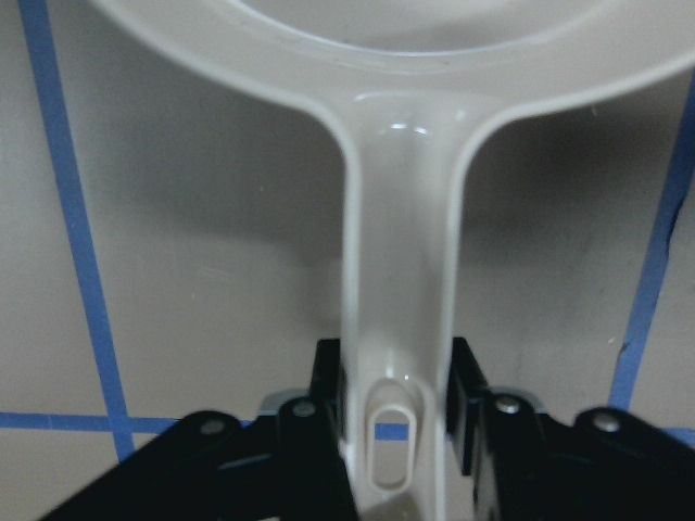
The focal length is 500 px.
point (438, 242) z distance from camera: 15.9 centimetres
point (453, 250) depth from viewpoint: 15.8 centimetres
estimated depth of point (171, 86): 19.0 centimetres
point (26, 433) distance from viewpoint: 24.3 centimetres
